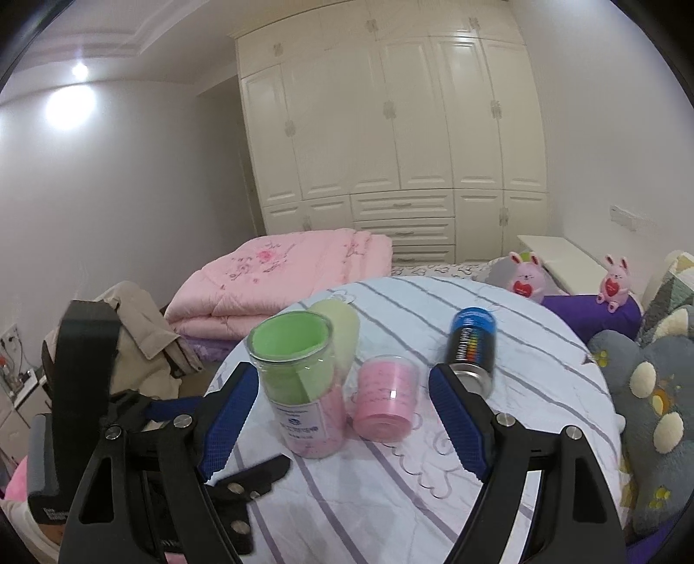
[INFO] estimated 3D distance, the point at (274, 458) to the point at (450, 204) (m): 2.0
[INFO] distance camera to the small pink cup (m): 0.2
[INFO] the point at (159, 260) depth (m): 2.2
